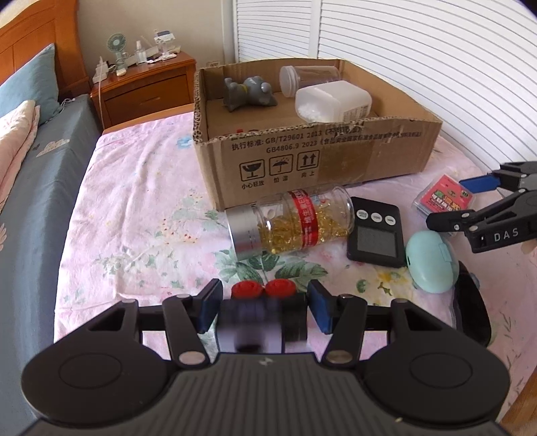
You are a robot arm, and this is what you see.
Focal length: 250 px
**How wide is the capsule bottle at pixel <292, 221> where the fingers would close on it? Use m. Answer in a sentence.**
The real width of the capsule bottle at pixel <292, 221> is roughly 0.043 metres.

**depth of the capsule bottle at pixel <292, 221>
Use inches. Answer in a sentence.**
The range from the camera to the capsule bottle at pixel <292, 221> is 6.7 inches.

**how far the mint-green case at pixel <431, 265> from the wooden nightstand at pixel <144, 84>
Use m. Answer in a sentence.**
The wooden nightstand at pixel <144, 84> lies at a distance from the mint-green case at pixel <431, 265> of about 1.109 metres.

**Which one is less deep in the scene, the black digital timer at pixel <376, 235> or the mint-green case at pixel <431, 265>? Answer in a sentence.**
The nearer to the camera, of the black digital timer at pixel <376, 235> and the mint-green case at pixel <431, 265>, is the mint-green case.

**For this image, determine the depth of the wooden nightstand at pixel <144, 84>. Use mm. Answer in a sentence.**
The depth of the wooden nightstand at pixel <144, 84> is 830 millimetres.

